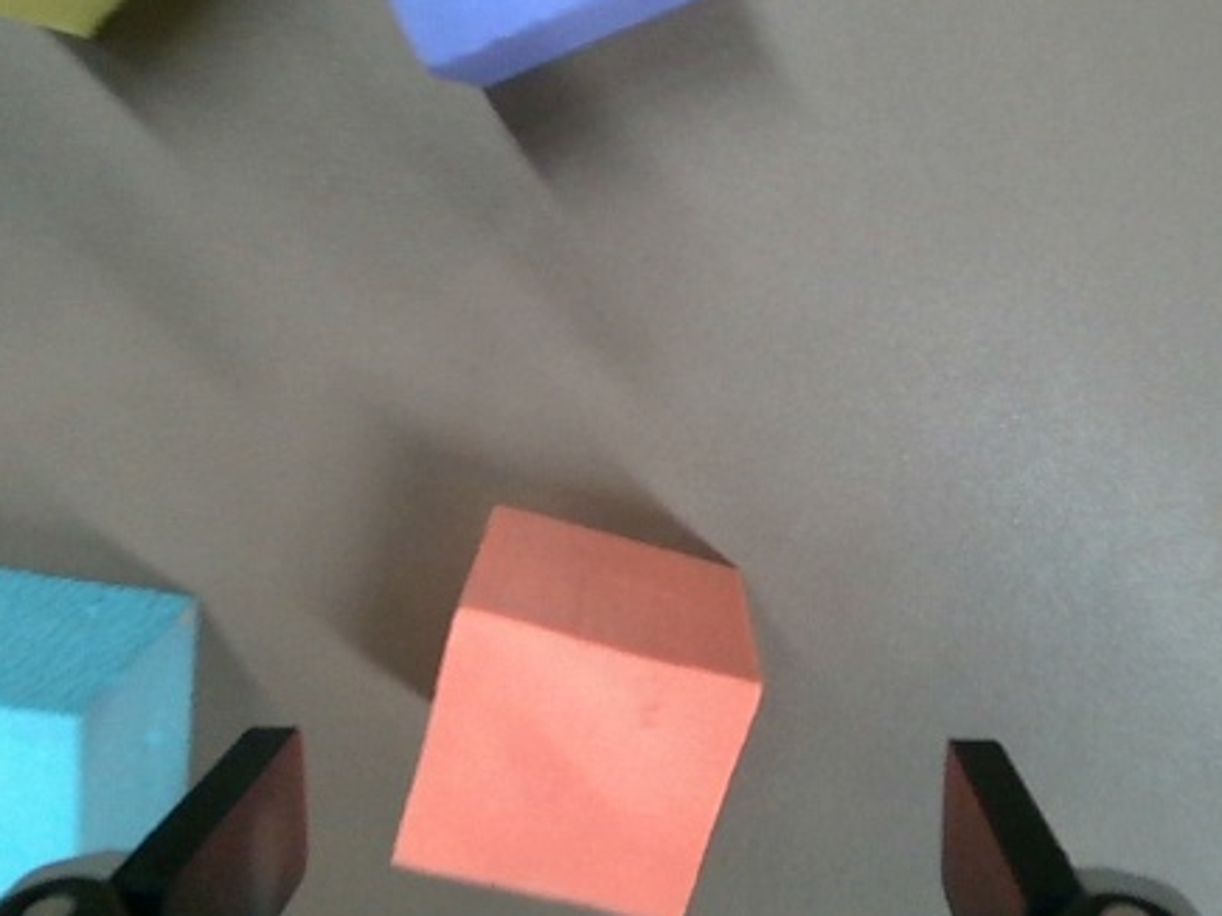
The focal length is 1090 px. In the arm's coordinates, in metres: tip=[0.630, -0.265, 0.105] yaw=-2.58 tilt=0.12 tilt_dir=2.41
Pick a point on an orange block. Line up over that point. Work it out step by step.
Orange block: at (602, 664)
Going straight down, the gripper lands at: (633, 629)
Gap right in the image ≈ -0.006 m
Gap up in the image ≈ -0.003 m
Image right, in the arm's axes = (cos(yaw), sin(yaw)) = (cos(-2.58), sin(-2.58)) = (-0.846, -0.533)
Image up, in the arm's axes = (-sin(yaw), cos(yaw)) = (0.533, -0.846)
Move = gap right × image right + gap up × image up = -0.006 × (-0.846, -0.533) + (-0.003) × (0.533, -0.846) = (0.003, 0.006) m
New position = tip + move = (0.630, -0.265) + (0.003, 0.006) = (0.633, -0.259) m
Distance to move = √(0.003² + 0.006²) = 0.007 m
Lined up before moving (within 0.02 m)? 0.007 < 0.02, so yes
